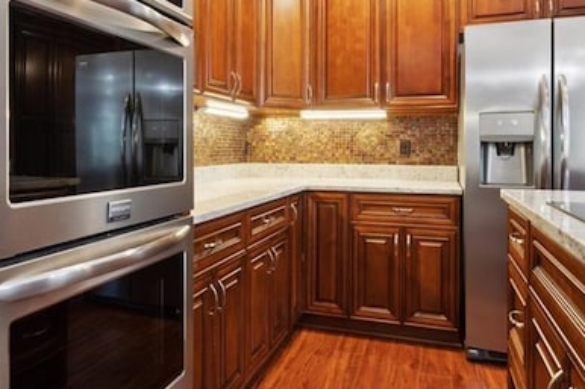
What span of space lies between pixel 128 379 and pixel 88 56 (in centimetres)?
77

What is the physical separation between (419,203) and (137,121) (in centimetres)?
198

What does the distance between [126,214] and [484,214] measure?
205cm

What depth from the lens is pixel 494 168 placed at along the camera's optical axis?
2.57 metres

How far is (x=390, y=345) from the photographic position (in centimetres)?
280

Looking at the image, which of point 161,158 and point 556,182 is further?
point 556,182

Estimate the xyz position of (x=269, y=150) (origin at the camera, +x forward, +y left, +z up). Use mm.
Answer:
(3522, 184, 344)

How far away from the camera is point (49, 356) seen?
897mm

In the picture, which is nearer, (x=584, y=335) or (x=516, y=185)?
(x=584, y=335)

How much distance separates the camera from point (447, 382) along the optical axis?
2.39 metres

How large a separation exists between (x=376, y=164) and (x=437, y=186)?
698 mm

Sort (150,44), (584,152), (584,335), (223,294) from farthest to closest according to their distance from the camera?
(584,152)
(223,294)
(150,44)
(584,335)

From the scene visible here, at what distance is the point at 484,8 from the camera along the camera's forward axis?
9.30 ft

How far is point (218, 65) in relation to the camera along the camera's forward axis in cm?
239

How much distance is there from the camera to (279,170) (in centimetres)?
349

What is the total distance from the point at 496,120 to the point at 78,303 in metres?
2.26

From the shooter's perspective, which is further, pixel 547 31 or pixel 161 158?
pixel 547 31

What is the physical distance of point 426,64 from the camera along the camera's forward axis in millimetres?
2961

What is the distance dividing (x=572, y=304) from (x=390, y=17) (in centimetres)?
248

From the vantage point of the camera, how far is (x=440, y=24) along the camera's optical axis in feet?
9.56

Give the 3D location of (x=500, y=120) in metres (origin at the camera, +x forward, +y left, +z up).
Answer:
(2.49, -1.11, 0.40)

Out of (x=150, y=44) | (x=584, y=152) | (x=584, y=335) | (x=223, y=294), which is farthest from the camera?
(x=584, y=152)

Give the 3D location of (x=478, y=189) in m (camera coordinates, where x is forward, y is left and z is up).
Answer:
(2.56, -1.00, 0.03)
